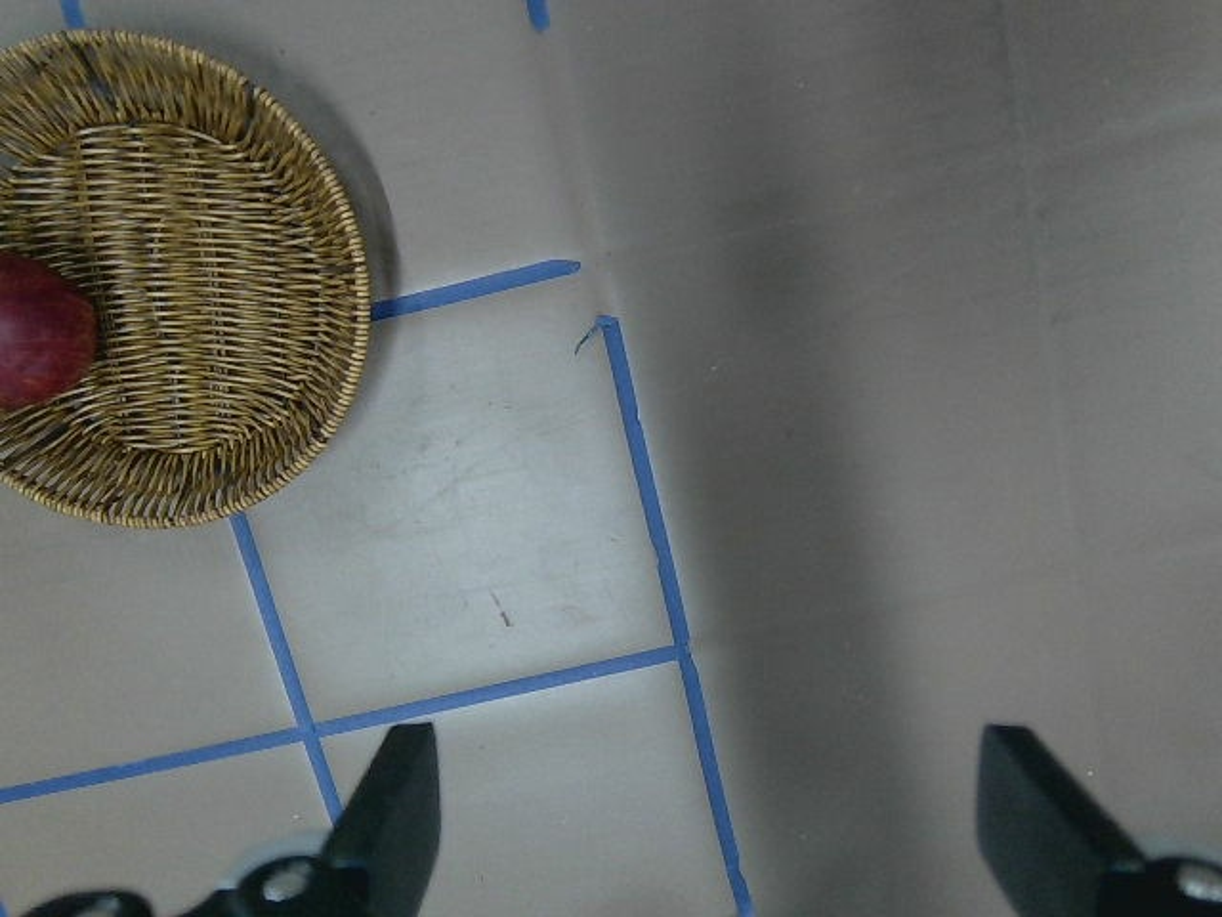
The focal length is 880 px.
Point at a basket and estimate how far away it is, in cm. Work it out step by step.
Pixel: (212, 251)
Endpoints: (186, 46), (186, 524)
Apparent size = 524 - 46 = 478 px
Physical size ≈ 24.1 cm
Distance from the camera = focal length × physical size / apparent size = 880 × 24.1 / 478 = 44.4 cm
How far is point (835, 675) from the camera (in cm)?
53.2
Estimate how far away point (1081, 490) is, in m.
0.509
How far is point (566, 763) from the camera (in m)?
0.544
